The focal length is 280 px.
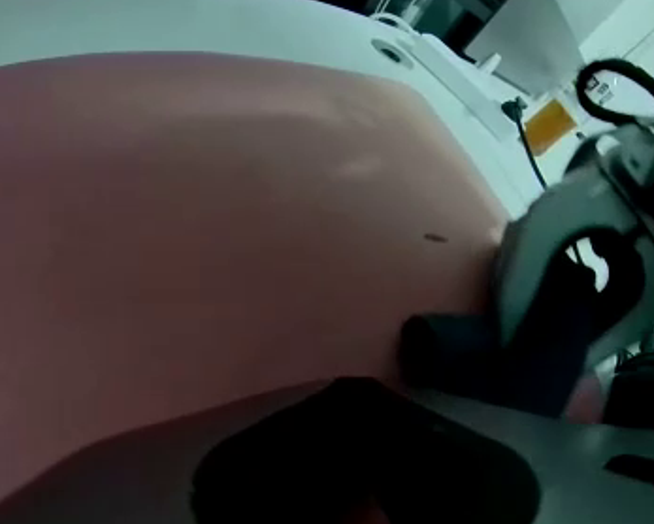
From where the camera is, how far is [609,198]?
0.10 metres

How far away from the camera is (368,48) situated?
29.0 centimetres

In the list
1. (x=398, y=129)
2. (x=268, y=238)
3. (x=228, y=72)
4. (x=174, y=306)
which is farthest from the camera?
(x=398, y=129)

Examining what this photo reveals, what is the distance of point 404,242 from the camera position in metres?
0.16

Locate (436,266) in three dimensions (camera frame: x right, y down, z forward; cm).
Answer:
(6.5, 0.3, 16.2)

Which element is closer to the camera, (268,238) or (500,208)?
(268,238)

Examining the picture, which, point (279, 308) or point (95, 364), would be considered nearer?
point (95, 364)

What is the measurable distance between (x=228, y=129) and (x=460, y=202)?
174 mm

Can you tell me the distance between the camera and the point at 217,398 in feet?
0.30

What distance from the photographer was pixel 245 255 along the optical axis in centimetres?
11.8

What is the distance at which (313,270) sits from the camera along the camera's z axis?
12.8 cm

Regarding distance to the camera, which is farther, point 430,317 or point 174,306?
point 430,317

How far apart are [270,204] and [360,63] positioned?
22.7 centimetres

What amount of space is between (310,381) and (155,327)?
59 millimetres

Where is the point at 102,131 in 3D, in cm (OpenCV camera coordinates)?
(-10.8, -6.0, 10.9)

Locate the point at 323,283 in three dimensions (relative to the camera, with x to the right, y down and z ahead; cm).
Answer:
(-0.2, 1.0, 12.7)

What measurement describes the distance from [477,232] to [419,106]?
6.11 inches

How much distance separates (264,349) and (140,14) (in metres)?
0.26

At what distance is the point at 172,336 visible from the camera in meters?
0.09

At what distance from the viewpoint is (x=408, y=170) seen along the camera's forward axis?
0.20 metres

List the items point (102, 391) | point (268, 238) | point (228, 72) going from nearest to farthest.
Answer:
point (102, 391) → point (268, 238) → point (228, 72)

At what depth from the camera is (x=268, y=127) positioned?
155mm

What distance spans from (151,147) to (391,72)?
0.913ft
